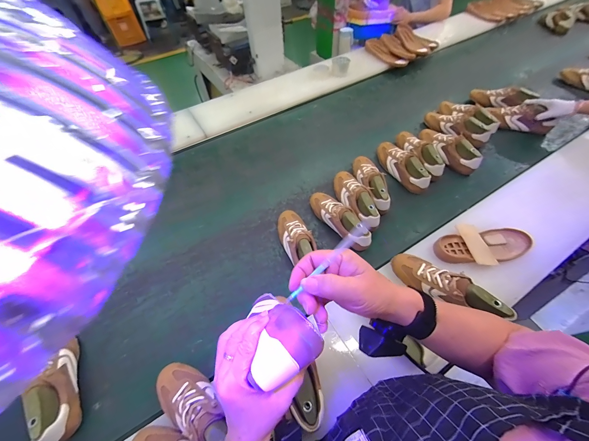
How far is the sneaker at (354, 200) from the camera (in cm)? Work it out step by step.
Edge pixels: (334, 177), (379, 220)
Physical size across the view: about 21.4 cm
Size in the image = sqrt((379 - 334)^2 + (220 - 177)^2) = 62 px
Focal length: about 250 px
Distance from the camera = focal length * physical size / size in the image = 250 * 21.4 / 62 = 86.3 cm
